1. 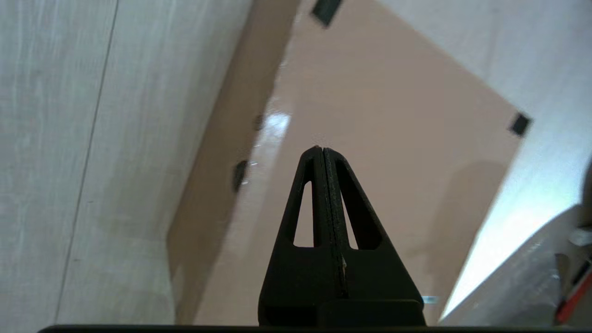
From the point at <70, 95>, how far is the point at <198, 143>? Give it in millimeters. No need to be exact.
Roughly 117 millimeters.

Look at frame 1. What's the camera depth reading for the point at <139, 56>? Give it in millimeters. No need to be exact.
Roughly 268 millimeters.

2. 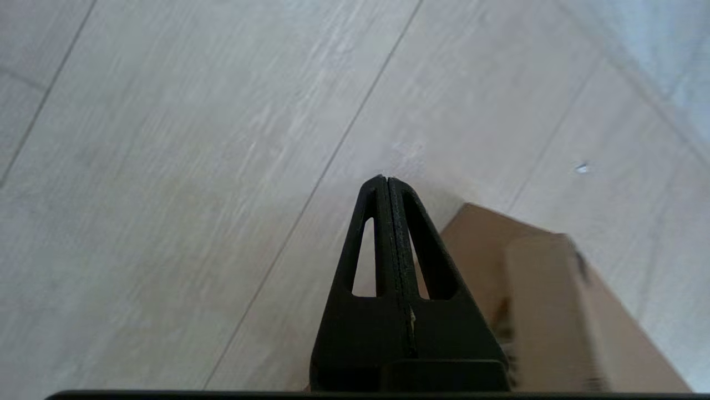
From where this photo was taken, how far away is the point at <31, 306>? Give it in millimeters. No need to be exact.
Roughly 276 millimeters.

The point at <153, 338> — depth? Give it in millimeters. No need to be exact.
Roughly 308 millimeters.

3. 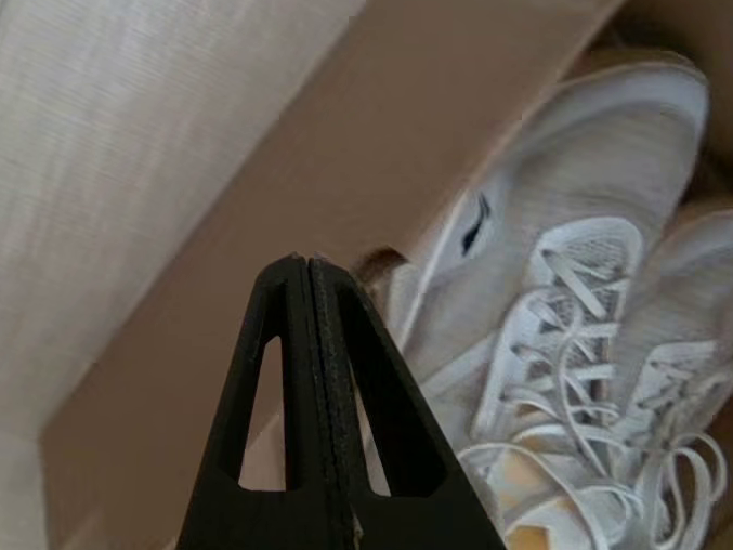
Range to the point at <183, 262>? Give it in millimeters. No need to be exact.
Roughly 276 millimeters.

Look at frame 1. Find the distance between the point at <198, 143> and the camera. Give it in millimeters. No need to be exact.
Roughly 322 millimeters.

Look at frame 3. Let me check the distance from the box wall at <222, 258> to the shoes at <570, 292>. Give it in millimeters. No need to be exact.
Roughly 139 millimeters.

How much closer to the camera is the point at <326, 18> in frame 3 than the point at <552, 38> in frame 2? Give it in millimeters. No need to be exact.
73 millimeters.

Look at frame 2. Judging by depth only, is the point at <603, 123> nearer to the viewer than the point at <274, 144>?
No.

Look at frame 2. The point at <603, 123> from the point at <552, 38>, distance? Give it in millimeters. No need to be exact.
Roughly 112 millimeters.

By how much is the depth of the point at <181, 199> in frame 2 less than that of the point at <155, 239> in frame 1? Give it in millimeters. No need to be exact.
61 millimeters.

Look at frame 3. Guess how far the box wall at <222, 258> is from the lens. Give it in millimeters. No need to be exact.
Roughly 249 millimeters.

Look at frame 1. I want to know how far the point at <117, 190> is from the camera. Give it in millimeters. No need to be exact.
Roughly 309 millimeters.

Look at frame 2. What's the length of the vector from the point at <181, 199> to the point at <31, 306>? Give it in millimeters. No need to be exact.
Roughly 139 millimeters.

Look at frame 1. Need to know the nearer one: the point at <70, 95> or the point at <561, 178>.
The point at <70, 95>.

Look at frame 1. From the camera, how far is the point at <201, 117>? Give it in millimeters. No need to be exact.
Roughly 312 millimeters.

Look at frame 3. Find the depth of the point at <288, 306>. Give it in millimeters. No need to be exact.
Roughly 112 millimeters.

